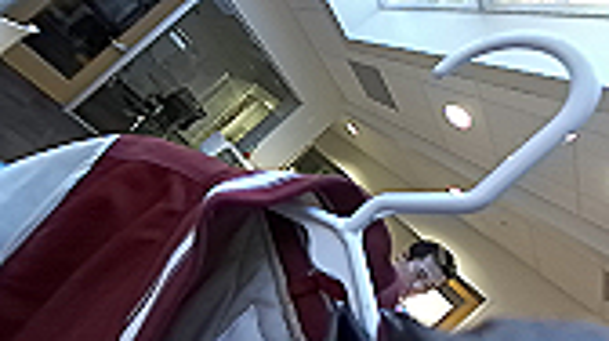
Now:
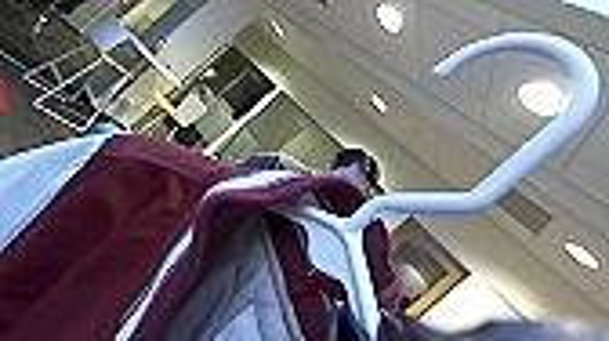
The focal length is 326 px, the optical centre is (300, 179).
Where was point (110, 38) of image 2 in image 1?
[214, 147]
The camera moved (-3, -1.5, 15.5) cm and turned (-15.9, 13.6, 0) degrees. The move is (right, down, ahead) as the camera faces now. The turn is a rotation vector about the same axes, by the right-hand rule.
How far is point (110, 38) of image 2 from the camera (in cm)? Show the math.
In image 1: (214, 147)
Lens distortion: small
Corrected for the turn = (214, 147) rotated by (15.9, -13.6, 0) degrees = (113, 41)
Parallax in x = 113 − 110 = 3 px, too small to triangulate
Estimated depth ≈ 304.4 cm
